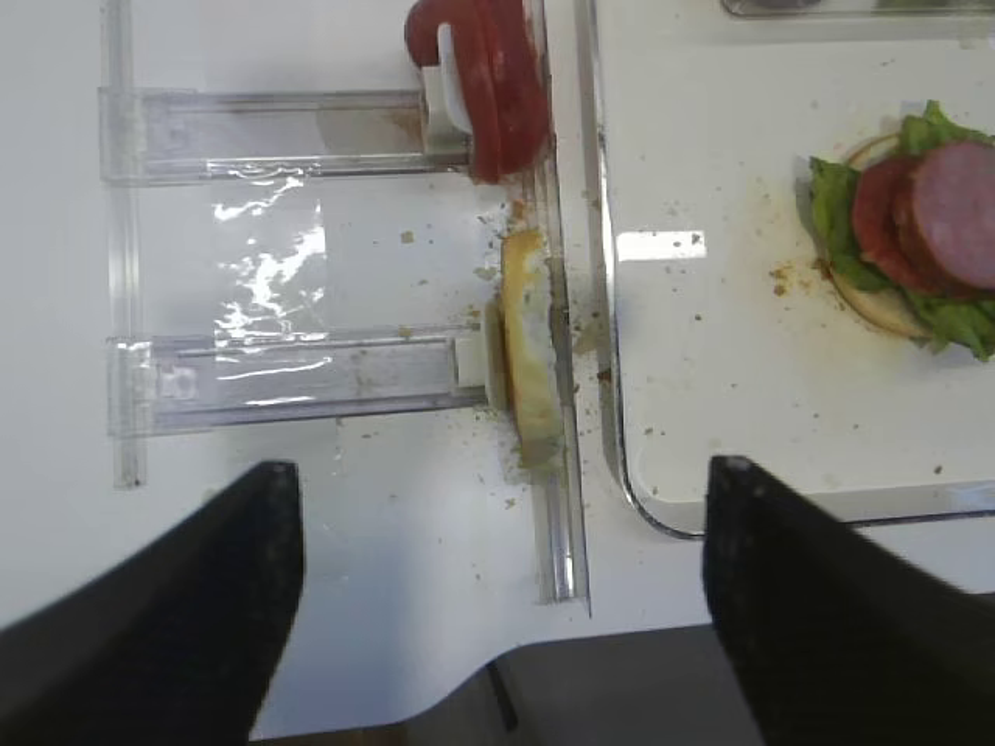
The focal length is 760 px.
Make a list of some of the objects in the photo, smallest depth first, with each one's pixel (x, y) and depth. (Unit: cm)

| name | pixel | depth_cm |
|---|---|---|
| bread slice | [530, 356] | 23.8 |
| red tomato | [507, 106] | 28.0 |
| bread slice | [888, 310] | 32.8 |
| white tray | [728, 336] | 33.3 |

